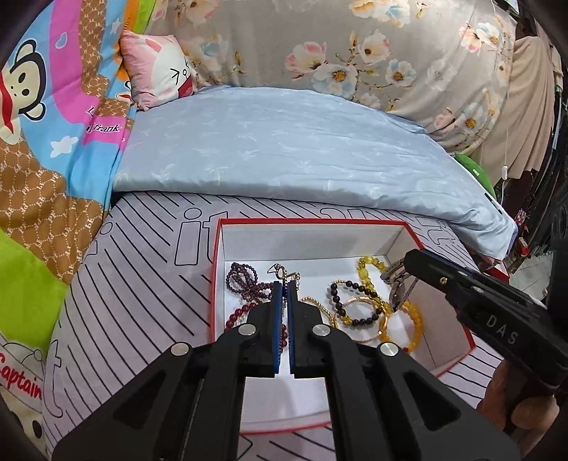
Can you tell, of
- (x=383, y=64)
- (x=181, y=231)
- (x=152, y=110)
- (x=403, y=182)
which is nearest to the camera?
(x=181, y=231)

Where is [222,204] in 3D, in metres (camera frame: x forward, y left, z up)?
(0.318, 0.093, 0.039)

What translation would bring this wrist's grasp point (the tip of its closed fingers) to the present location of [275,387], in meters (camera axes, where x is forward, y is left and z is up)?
(0.023, 0.007, -0.102)

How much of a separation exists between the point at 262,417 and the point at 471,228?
596mm

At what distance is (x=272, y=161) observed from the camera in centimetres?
37.0

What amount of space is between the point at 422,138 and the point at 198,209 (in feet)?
3.515

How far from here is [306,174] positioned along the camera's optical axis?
354 millimetres

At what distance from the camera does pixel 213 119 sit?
0.507 meters

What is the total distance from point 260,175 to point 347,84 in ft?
2.935

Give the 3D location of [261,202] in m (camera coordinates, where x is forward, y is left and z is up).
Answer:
(0.335, 0.036, 0.043)

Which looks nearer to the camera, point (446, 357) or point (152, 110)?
point (446, 357)

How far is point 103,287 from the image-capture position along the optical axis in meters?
0.182

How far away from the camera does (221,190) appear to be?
1.038ft

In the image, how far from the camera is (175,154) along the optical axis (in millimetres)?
346

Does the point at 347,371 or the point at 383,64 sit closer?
the point at 347,371

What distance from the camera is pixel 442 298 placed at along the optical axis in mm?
183

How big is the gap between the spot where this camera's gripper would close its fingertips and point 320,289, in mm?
119

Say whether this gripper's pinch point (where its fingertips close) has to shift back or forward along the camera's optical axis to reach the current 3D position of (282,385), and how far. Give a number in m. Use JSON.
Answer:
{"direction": "forward", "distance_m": 0.026}

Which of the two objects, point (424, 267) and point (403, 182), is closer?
point (424, 267)

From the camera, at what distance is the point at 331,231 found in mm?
239

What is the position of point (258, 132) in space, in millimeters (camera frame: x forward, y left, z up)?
(465, 58, 224)

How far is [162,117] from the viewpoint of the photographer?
498 mm

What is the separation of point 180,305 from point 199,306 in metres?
0.021

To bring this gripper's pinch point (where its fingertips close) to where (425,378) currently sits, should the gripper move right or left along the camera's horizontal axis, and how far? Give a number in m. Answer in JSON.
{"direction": "right", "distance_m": 0.045}

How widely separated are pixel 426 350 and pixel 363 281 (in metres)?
0.122

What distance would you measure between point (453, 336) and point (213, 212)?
34.5 centimetres

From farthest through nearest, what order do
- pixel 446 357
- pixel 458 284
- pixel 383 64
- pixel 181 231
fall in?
1. pixel 383 64
2. pixel 181 231
3. pixel 446 357
4. pixel 458 284
